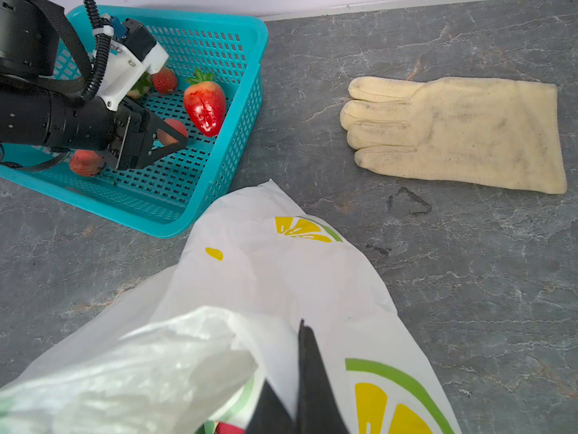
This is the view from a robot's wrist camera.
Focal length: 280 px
### Which one is closer to the lens, the strawberry at pixel (205, 97) or the beige glove at pixel (455, 129), in this image?
The beige glove

### how wide the beige glove at pixel (455, 129) is?
5.1 in

### How far back from the lens is the basket at pixel (155, 199)?
16.0 in

